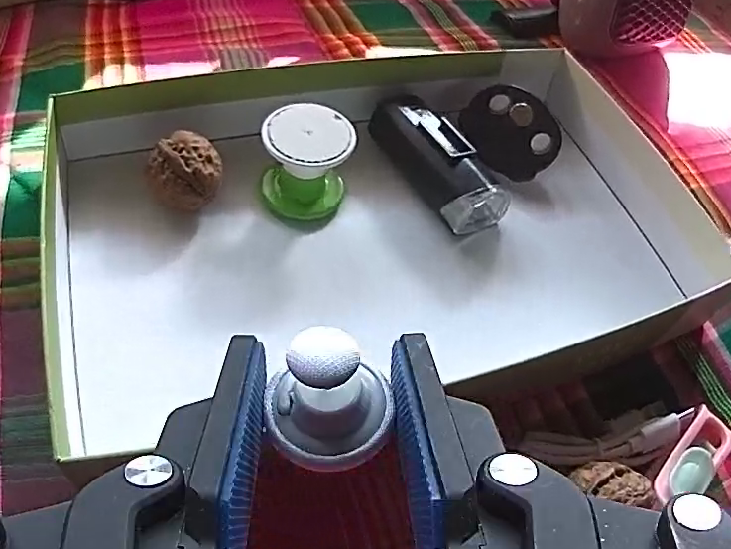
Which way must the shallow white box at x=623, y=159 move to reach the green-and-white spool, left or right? left
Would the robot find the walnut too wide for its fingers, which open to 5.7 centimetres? no
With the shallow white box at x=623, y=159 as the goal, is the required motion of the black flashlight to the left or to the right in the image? right
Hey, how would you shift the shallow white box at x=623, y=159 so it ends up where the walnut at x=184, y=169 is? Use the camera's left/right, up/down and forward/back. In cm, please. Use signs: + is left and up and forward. [+18.6, -0.7, -3.9]
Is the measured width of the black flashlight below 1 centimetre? no
